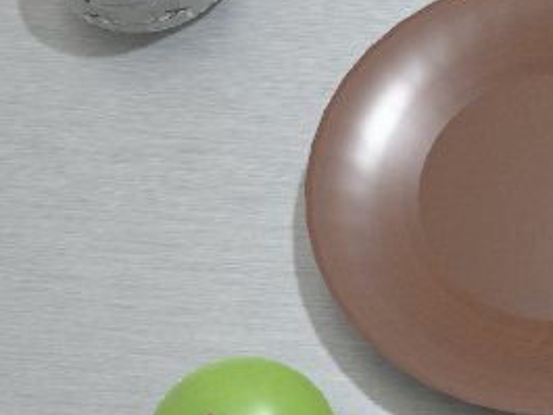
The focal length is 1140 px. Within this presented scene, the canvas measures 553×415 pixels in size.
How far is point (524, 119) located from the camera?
0.464 metres

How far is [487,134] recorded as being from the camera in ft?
1.526

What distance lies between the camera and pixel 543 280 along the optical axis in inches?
16.87

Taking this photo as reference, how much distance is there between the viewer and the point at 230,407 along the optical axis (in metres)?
0.374
